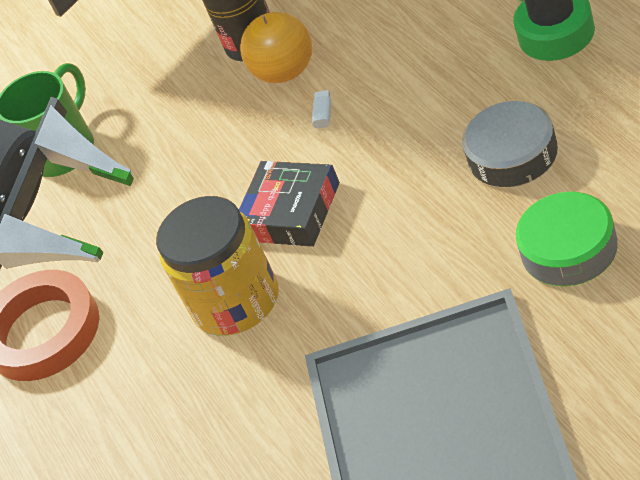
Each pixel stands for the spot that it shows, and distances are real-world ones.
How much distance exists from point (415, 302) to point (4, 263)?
1.455ft

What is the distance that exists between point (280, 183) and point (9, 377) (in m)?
0.313

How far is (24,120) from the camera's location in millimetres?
1598

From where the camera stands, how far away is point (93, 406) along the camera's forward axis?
143.6 centimetres

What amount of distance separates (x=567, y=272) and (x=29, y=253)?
0.497 meters

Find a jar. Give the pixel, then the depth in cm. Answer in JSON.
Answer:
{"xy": [217, 265], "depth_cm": 137.4}

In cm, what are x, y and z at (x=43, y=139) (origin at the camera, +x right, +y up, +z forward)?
(-18.8, 6.8, 107.6)

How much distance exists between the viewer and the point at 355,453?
131.7 centimetres

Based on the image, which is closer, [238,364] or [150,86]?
[238,364]

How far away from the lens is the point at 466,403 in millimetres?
1318

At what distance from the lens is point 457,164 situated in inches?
59.13

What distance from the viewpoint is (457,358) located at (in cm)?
135.0

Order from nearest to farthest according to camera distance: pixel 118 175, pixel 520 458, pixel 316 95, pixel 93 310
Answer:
1. pixel 118 175
2. pixel 520 458
3. pixel 93 310
4. pixel 316 95

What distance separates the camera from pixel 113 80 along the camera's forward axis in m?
1.731

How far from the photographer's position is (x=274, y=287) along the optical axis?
1444 mm

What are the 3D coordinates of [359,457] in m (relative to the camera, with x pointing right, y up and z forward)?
(0.033, -0.180, 1.313)

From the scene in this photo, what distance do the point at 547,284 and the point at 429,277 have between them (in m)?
0.109

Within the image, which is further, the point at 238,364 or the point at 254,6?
the point at 254,6
